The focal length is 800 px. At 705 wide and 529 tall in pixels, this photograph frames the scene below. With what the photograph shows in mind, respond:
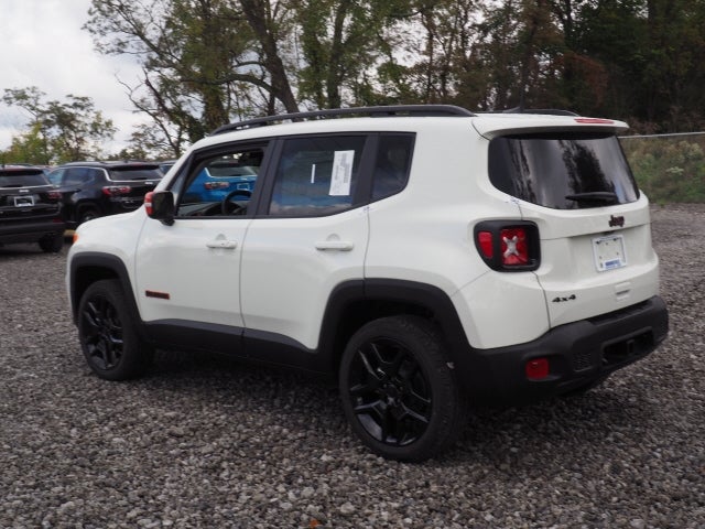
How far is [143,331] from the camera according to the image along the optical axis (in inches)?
212

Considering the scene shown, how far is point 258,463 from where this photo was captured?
4.18 meters

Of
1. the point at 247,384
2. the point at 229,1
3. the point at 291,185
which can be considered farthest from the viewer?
the point at 229,1

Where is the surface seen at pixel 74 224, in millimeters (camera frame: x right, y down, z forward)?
(-5571, -805, 16047)

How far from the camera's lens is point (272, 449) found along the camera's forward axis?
14.3 feet

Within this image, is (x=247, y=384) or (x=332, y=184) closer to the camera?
(x=332, y=184)

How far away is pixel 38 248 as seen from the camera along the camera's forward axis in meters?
16.5

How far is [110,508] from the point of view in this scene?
145 inches

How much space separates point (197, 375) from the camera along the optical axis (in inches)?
230

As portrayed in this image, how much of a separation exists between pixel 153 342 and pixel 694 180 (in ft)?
56.8

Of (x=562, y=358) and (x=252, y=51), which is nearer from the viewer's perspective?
(x=562, y=358)

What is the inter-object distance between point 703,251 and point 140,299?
8.65m

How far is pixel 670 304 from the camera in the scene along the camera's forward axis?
7.54m

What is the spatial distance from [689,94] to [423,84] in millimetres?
21745

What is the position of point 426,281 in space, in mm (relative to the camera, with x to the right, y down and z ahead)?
(350, 80, 3773)

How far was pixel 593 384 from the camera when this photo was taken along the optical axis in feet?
15.3

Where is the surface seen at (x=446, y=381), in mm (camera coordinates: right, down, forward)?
(445, 555, 3787)

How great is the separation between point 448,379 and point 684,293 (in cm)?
512

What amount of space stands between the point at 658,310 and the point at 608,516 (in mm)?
1318

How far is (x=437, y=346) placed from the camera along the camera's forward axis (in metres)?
3.83

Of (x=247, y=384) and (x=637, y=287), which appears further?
(x=247, y=384)

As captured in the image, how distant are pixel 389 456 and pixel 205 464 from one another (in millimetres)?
960

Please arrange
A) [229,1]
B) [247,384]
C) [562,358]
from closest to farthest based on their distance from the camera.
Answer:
1. [562,358]
2. [247,384]
3. [229,1]
